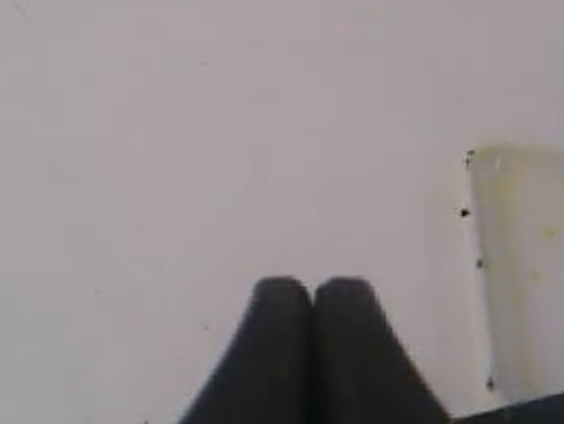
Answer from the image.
the surface at (71, 276) camera depth	15.7 inches.
the surface at (166, 22) camera depth	23.7 inches.
the surface at (492, 270) camera depth	17.2 inches.
the surface at (516, 68) camera depth	23.8 inches.
the surface at (194, 168) camera depth	18.6 inches.
the surface at (486, 408) camera depth	14.3 inches.
